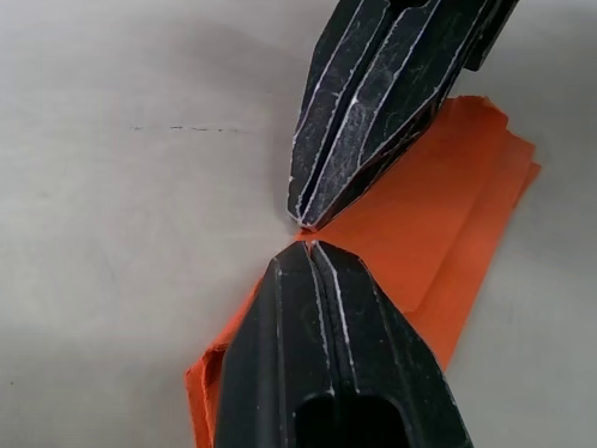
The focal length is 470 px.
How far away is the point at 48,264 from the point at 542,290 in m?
0.105

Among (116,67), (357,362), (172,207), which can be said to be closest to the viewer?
(357,362)

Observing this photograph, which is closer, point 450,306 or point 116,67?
point 450,306

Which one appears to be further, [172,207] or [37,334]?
[172,207]

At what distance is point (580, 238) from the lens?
0.384 feet

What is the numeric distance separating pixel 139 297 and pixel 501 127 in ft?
0.348

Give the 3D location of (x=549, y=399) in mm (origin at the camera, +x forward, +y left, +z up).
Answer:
(92, -48, -34)

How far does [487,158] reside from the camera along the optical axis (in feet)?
0.406

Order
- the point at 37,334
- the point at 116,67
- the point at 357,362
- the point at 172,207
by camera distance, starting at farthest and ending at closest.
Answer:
the point at 116,67 > the point at 172,207 > the point at 37,334 > the point at 357,362

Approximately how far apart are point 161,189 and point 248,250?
0.085 ft

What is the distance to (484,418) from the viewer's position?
0.088 meters

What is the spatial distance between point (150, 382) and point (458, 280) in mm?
67

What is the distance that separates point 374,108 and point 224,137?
39mm

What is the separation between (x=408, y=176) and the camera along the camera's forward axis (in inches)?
4.59

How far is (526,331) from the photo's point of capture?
0.329ft

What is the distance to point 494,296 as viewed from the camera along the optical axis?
0.342ft

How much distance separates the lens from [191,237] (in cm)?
10.2

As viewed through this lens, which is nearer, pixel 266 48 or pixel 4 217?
pixel 4 217

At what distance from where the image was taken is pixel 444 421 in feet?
0.189

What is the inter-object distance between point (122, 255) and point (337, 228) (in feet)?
0.154

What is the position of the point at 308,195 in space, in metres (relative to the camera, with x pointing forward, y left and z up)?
(0.107, -0.002, 0.006)

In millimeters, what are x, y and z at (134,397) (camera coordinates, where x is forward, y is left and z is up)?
(80, 28, -30)

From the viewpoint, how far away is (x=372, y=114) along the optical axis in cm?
10.2
